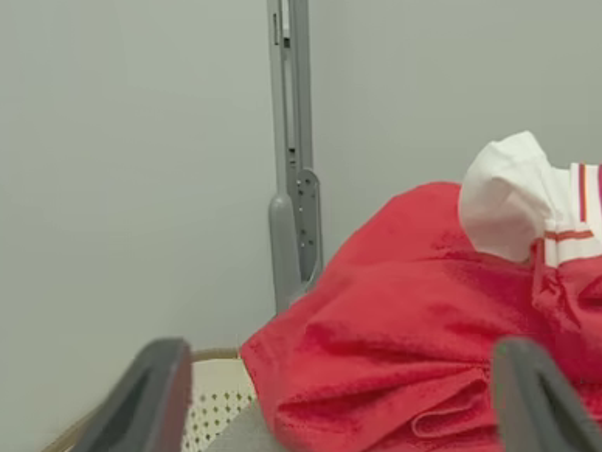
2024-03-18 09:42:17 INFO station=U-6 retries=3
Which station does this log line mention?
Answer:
The log line mentions station U-6.
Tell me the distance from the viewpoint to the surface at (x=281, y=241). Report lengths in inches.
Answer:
39.0
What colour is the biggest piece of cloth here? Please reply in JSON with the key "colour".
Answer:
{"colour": "red"}
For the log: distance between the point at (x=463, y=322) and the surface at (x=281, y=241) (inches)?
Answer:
25.9
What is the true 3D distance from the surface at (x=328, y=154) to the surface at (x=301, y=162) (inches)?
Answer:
1.5
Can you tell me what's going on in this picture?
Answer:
A bundle of cloth rests in a pale perforated container, with a grey wall and a metal strip behind it and the dark tips of a gripper in the foreground.
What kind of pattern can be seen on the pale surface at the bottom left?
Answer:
It is dotted with rows of small holes.
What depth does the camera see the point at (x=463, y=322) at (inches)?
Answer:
13.4
